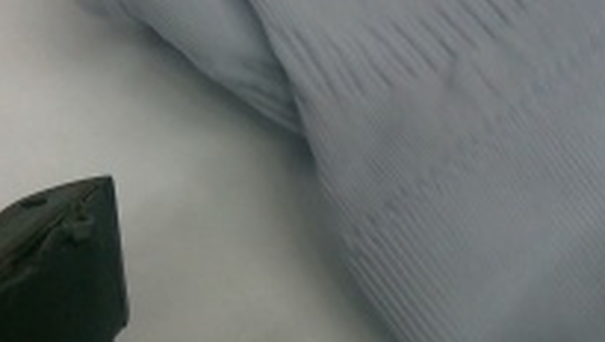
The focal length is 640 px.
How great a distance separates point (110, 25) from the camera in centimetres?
16.7

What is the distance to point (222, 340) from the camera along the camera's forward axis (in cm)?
12.8

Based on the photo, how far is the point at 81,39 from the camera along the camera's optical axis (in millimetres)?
164

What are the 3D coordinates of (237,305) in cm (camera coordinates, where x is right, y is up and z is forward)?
(-1.3, -2.7, 13.2)

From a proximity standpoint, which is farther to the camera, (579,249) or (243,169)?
(243,169)

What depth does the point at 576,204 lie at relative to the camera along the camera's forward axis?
4.99 inches

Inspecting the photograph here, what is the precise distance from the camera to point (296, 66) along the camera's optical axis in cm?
12.6

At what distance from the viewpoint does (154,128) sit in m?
0.152

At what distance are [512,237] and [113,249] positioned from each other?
7.4cm

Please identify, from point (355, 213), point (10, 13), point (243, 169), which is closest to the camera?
point (355, 213)

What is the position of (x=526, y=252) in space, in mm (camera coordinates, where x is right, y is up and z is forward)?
(44, -16, 122)

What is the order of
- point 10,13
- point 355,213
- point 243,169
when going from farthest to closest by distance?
1. point 10,13
2. point 243,169
3. point 355,213

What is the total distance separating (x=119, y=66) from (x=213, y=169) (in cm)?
3.7

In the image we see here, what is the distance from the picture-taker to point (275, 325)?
0.426 ft

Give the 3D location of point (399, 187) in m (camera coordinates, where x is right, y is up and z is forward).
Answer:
(0.019, -0.003, 0.122)

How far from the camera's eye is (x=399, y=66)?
0.132 m

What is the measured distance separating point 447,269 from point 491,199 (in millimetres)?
18

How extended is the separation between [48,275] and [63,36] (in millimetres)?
104

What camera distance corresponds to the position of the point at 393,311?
0.117m

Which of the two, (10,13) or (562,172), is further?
(10,13)

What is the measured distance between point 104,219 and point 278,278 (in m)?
0.054

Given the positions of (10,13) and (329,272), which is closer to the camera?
(329,272)
